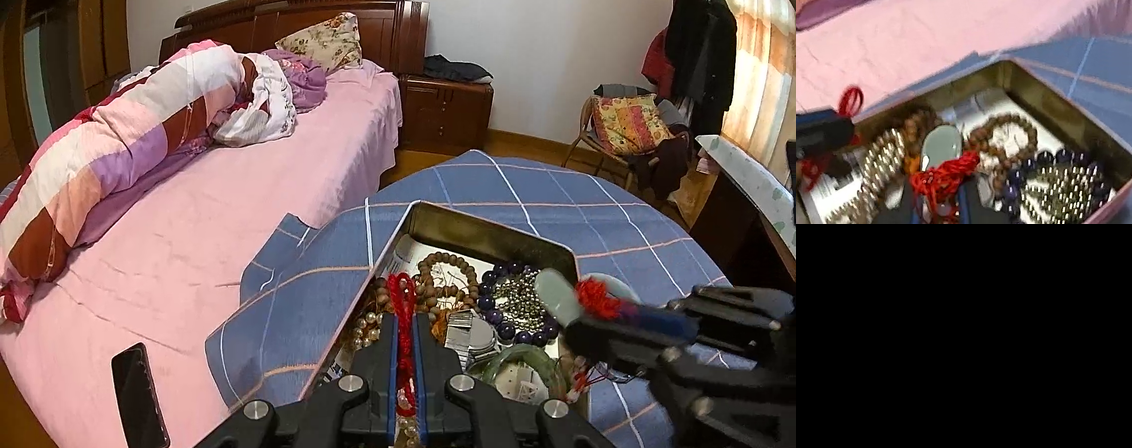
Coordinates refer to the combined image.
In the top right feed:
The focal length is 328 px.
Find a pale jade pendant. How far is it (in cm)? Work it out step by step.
Pixel: (939, 147)
Edges: (921, 154), (961, 134)
Span in pixels = sqrt((961 - 921)^2 + (154 - 134)^2) = 45 px
True span ≈ 1.9 cm
Distance = focal length * true span / span in pixels = 328 * 1.9 / 45 = 13.8 cm
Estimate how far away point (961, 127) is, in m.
0.265
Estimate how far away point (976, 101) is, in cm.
27.9
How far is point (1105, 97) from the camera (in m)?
0.274
